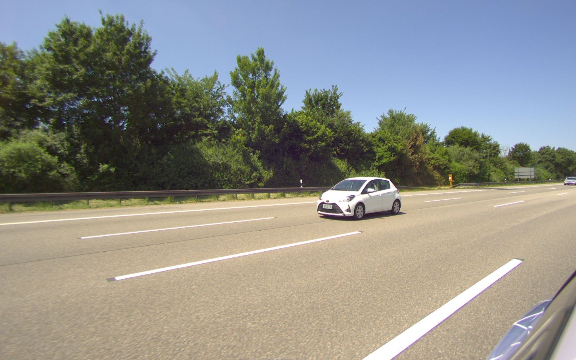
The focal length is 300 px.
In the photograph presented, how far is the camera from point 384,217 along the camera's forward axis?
1089 centimetres

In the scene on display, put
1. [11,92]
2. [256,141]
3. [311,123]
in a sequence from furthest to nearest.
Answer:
[311,123] → [256,141] → [11,92]

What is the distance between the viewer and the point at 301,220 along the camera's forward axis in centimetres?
1014

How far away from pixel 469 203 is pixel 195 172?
18848 mm

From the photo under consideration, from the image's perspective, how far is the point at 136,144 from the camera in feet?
78.8

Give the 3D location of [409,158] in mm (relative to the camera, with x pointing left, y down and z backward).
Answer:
(-18366, -2576, -43442)

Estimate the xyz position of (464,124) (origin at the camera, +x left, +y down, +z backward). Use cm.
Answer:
(-3877, -1077, -6384)

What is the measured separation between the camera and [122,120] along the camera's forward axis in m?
20.3

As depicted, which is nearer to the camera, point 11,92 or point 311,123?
point 11,92

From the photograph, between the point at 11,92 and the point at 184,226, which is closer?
the point at 184,226

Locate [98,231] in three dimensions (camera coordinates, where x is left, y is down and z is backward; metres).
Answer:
(4.98, 1.41, -7.98)

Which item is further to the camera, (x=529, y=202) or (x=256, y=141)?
(x=256, y=141)

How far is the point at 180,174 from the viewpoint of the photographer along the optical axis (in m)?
22.7

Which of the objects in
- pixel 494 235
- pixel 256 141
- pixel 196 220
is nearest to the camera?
pixel 494 235

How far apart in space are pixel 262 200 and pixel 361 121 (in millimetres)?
34720

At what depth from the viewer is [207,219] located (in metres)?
10.2

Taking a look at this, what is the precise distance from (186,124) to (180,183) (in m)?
8.60

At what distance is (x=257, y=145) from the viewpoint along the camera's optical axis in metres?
28.9

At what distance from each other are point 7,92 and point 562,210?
1252 inches

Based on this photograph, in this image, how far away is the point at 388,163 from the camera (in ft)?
134

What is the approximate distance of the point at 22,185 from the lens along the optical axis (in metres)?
17.0

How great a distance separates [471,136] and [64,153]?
68553mm

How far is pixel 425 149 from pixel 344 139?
23.8 metres
